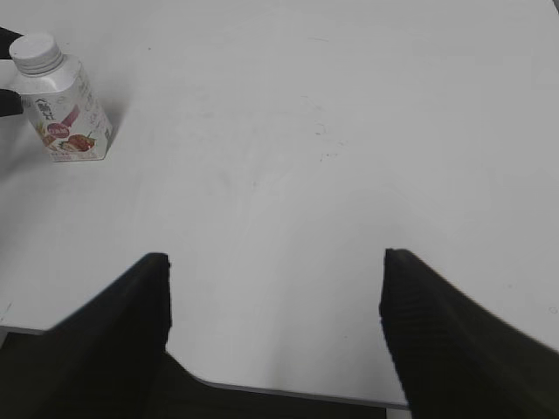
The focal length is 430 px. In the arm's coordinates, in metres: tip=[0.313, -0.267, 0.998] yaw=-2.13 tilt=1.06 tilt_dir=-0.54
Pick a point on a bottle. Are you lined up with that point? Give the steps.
Bottle: at (64, 108)
Where the gripper would land, going straight down: (283, 414)
Error right in the image ~ -0.188 m
Error up in the image ~ 0.240 m
Image right, in the arm's axes = (cos(yaw), sin(yaw)) = (cos(-2.13), sin(-2.13)) = (-0.531, -0.848)
Image up, in the arm's axes = (-sin(yaw), cos(yaw)) = (0.848, -0.531)
Move = error right * image right + error up * image up = -0.188 * (-0.531, -0.848) + 0.240 * (0.848, -0.531) = (0.303, 0.032) m
New position = tip + move = (0.313, -0.267) + (0.303, 0.032) = (0.616, -0.235) m
Length of the move = sqrt(0.303**2 + 0.032**2) = 0.305 m
Lined up (within 0.02 m)? 0.305 >= 0.02, so no
